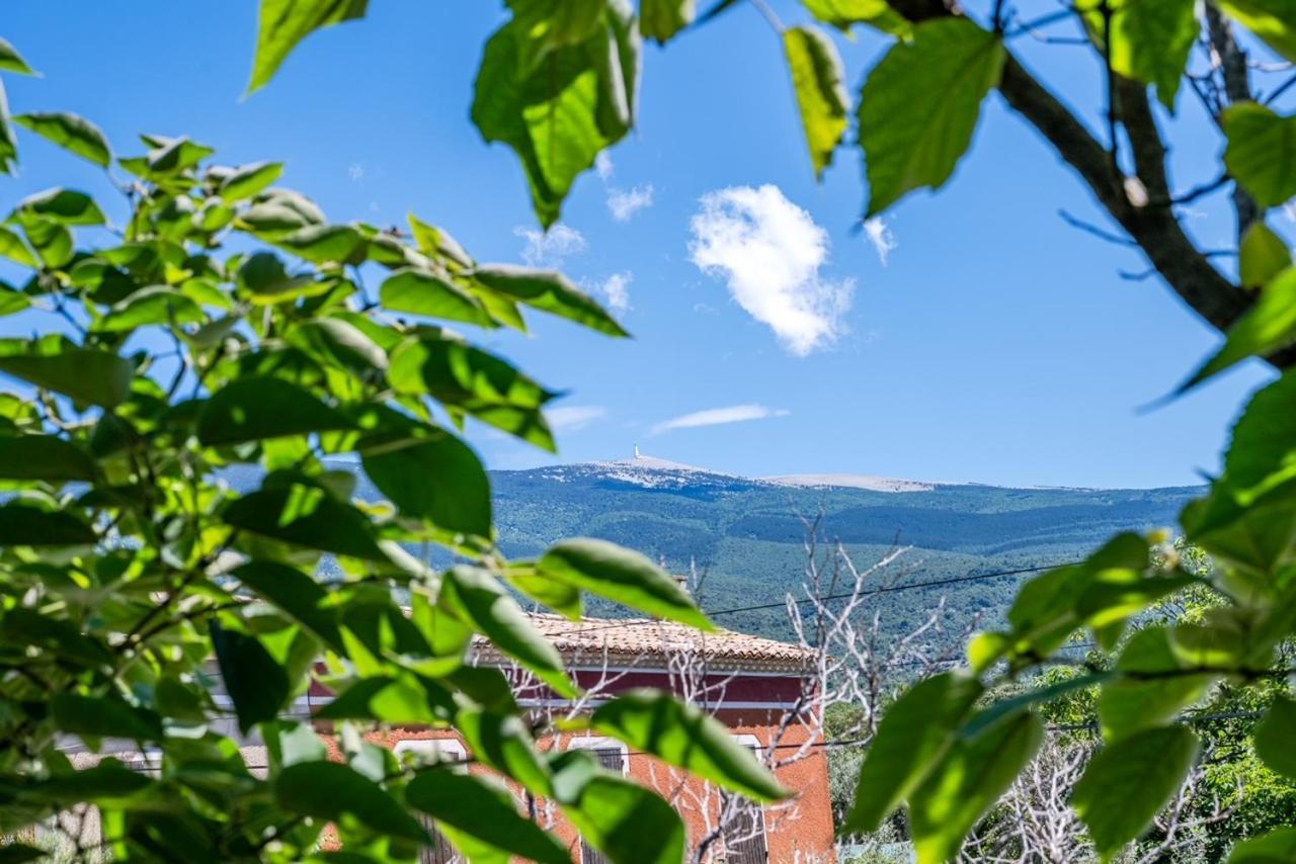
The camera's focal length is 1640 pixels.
Query: how big is the green leaf at (924,106) lengthwise
Say it as you would aloud.
Result: Eleven centimetres
Query: What's the distance from my viewpoint to the green leaf at (924,106)? Say it as you would aloud.
Result: Eighty-six centimetres
Query: Measure longest side of the sunlit leaf at (685,742). Say it as you would aloud.
Result: Twelve centimetres
